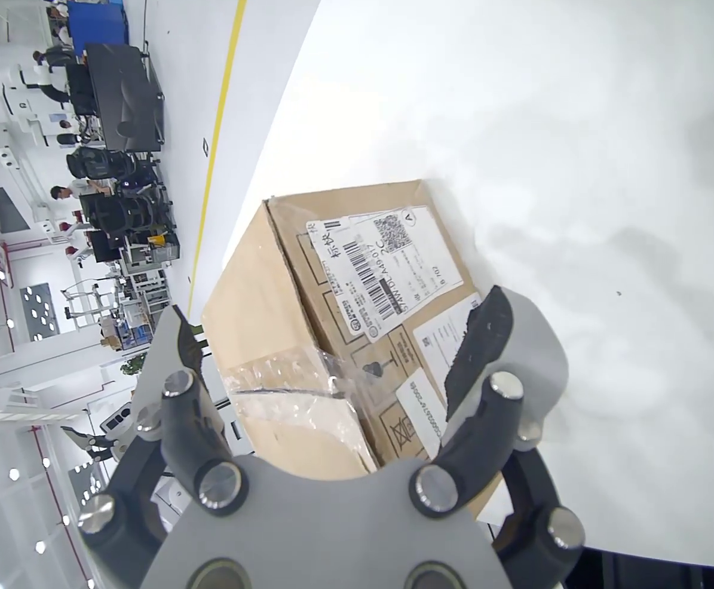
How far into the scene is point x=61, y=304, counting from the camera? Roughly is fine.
190in

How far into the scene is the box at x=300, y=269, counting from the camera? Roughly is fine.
6in

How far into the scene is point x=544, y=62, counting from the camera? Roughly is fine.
7in

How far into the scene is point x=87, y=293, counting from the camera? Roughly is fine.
182in

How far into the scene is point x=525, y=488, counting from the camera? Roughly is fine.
3in

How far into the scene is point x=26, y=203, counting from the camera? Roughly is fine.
167in

